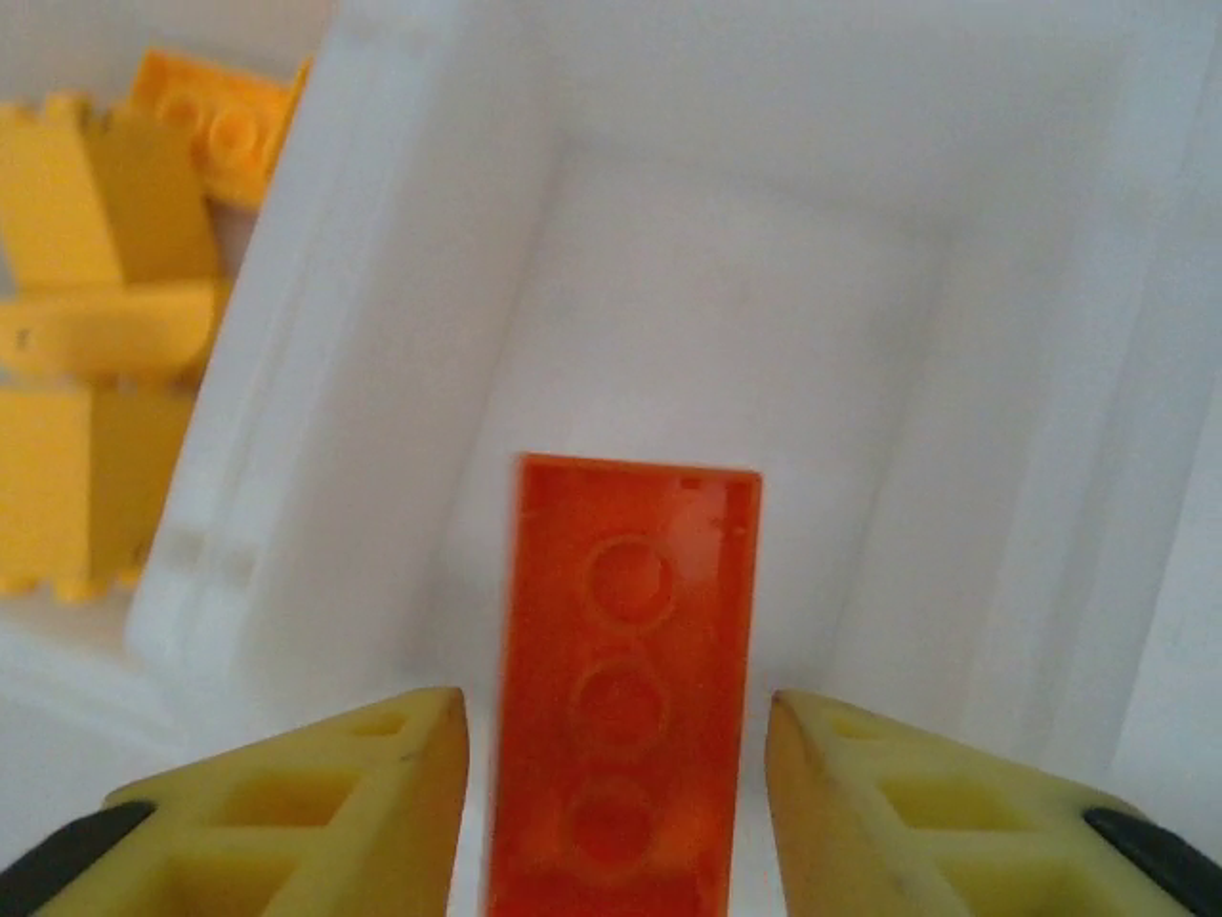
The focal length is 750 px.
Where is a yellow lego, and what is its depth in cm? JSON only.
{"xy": [104, 209], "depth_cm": 16.3}
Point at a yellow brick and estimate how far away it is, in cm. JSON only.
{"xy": [149, 333], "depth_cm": 16.6}
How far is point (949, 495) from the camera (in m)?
0.129
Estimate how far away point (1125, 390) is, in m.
0.101
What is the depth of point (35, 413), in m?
0.143
